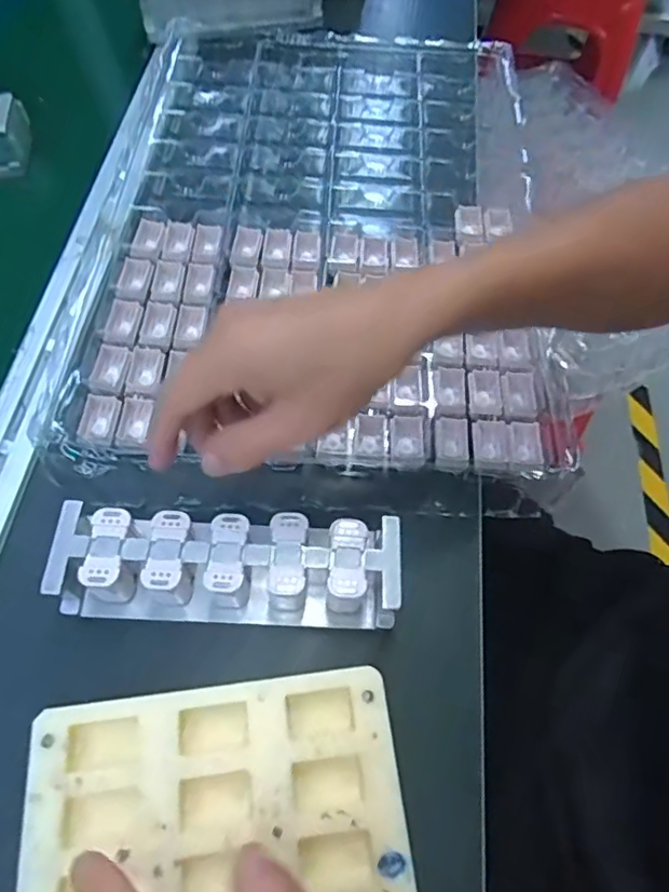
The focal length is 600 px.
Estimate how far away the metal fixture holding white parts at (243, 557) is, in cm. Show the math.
Edge pixels: (47, 559), (401, 577)
Real span ≈ 20.3 cm
Apparent span = √((401 - 47)² + (577 - 559)²) = 354 px
Distance = focal length × real span / apparent span = 600 × 20.3 / 354 = 34.4 cm
